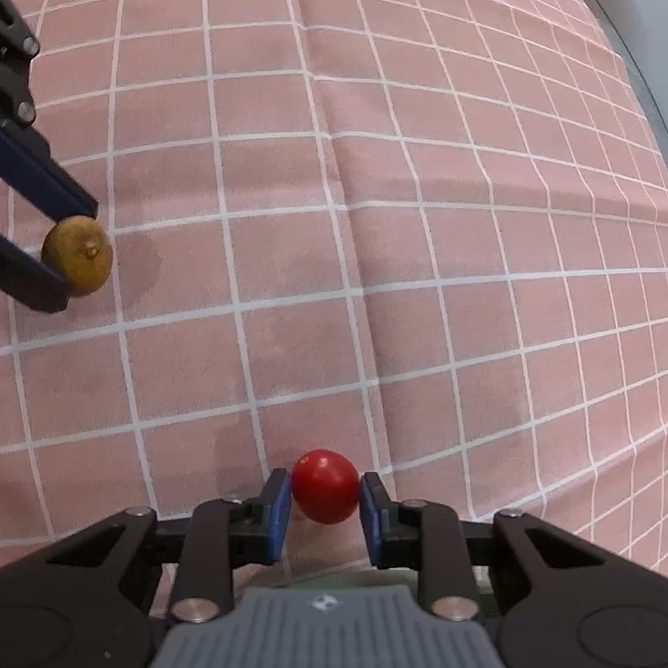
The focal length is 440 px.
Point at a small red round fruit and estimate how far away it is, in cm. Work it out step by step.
Pixel: (325, 481)
Opposite edges: (325, 450), (325, 523)
Apparent size = 523 - 450 = 73 px
Actual size ~ 2.7 cm
Distance = focal length * actual size / apparent size = 440 * 2.7 / 73 = 16.3 cm
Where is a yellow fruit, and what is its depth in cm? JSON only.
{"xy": [78, 250], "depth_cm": 11.8}
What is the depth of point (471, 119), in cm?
21.4
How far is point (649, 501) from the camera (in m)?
0.255
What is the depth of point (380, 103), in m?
0.196
